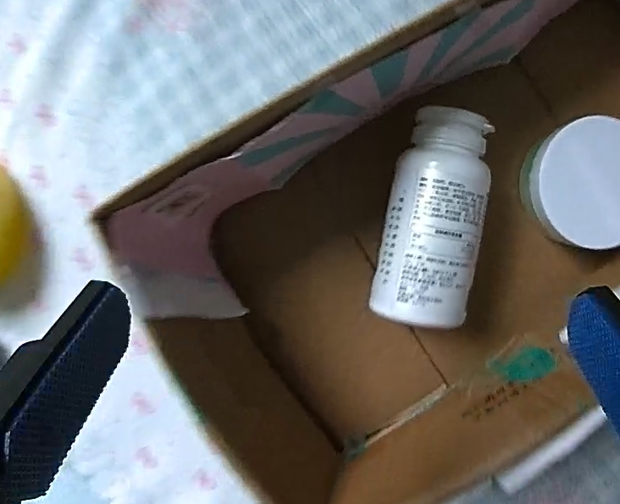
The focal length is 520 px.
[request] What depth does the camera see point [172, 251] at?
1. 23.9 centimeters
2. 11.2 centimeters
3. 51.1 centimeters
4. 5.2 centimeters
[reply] 1
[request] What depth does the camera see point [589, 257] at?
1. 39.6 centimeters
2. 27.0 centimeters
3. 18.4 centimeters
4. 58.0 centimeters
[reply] 2
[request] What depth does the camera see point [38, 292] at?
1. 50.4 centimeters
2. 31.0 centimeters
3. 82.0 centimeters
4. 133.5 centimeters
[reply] 2
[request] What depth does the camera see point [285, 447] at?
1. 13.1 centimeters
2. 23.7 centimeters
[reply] 2
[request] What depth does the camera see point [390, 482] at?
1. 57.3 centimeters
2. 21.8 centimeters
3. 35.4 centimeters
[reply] 2
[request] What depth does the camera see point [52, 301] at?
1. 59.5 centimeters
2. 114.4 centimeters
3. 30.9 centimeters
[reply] 3
